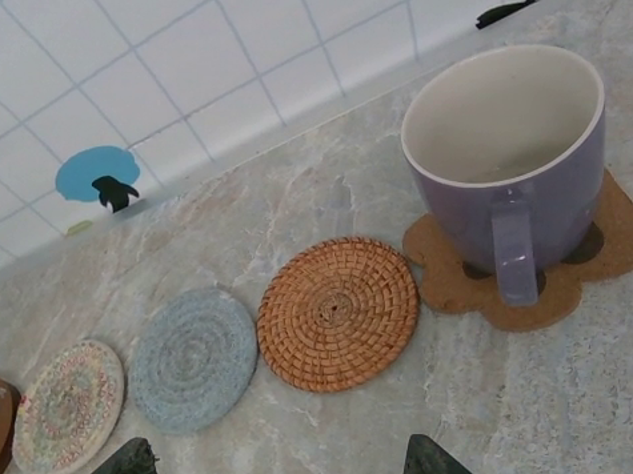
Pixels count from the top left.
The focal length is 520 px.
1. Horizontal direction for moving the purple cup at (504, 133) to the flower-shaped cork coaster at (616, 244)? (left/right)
right
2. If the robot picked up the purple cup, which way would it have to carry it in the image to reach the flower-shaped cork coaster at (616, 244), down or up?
down
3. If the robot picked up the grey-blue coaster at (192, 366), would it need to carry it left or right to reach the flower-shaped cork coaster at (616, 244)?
right
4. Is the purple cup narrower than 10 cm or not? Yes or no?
yes
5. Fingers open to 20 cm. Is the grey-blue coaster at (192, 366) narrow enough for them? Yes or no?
yes
